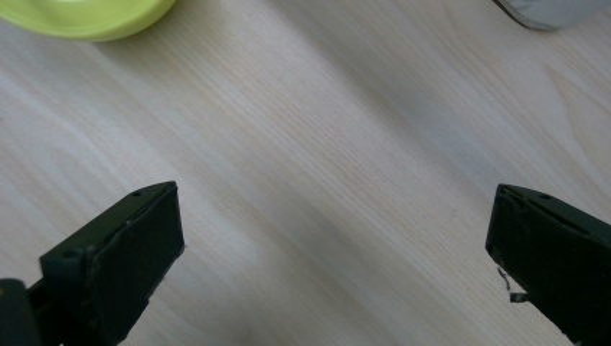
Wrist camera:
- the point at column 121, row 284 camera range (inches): 2.5
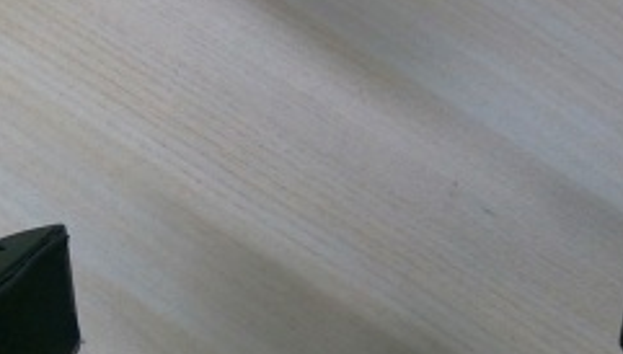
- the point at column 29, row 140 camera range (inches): 5.3
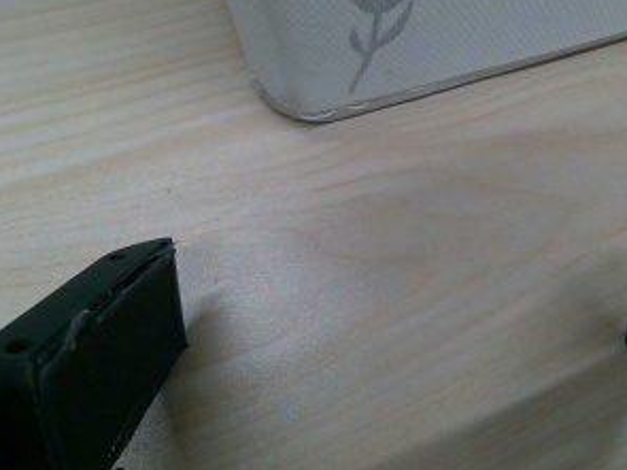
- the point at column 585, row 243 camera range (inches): 5.2
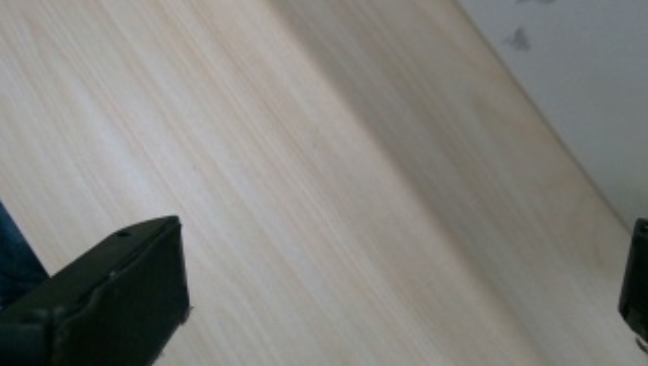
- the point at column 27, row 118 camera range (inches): 10.3
